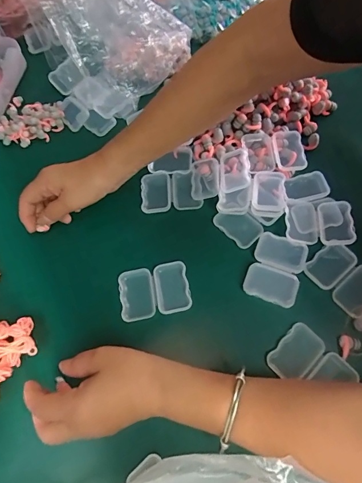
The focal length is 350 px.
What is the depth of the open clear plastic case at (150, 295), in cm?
39.4
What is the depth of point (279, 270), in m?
0.39
